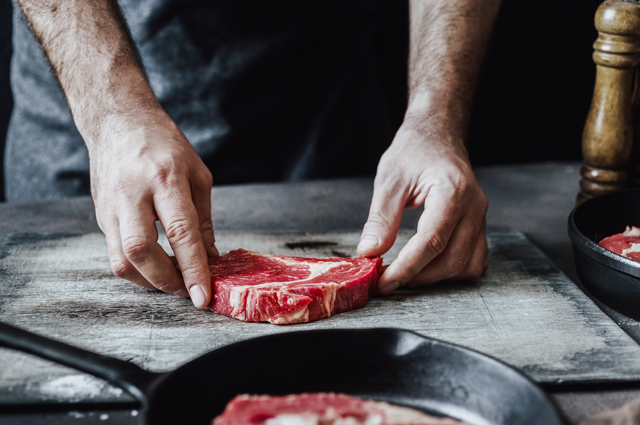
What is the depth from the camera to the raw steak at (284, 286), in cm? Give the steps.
Edge pixels: (210, 278), (377, 287)
Actual size parallel to the image plane ≈ 10.6 cm
Size in the image = √((377 - 210)² + (287 - 278)²) = 167 px
Focal length ≈ 1340 px
Distance = focal length · actual size / size in the image = 1340 · 10.6 / 167 = 85.1 cm
